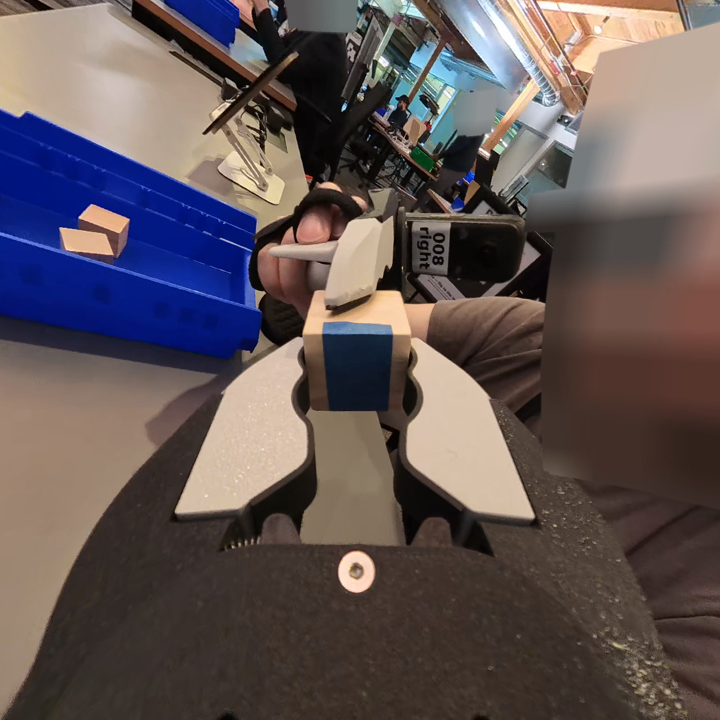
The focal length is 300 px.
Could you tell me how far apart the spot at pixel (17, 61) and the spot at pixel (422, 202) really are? about 346.1 cm
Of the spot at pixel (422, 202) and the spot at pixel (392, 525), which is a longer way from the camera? the spot at pixel (422, 202)
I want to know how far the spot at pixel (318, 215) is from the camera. about 16.3 cm
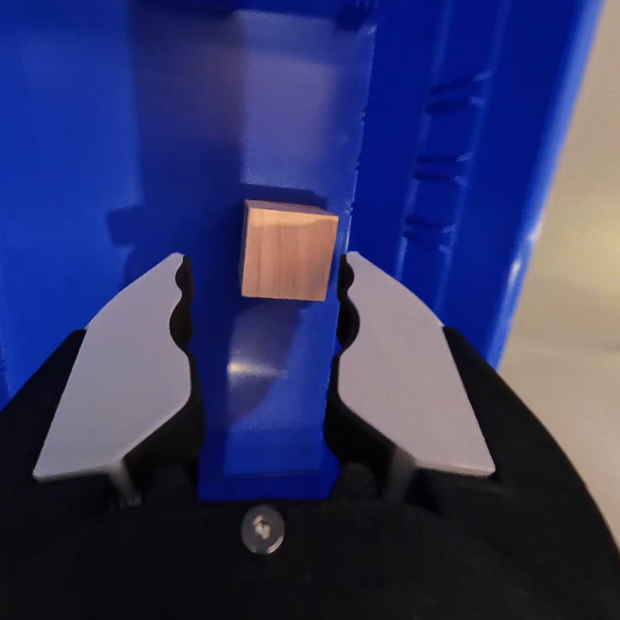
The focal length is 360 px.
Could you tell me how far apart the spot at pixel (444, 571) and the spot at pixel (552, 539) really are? about 2.0 cm
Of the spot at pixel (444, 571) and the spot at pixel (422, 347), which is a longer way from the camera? the spot at pixel (422, 347)
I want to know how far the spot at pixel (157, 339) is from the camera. about 8.6 cm
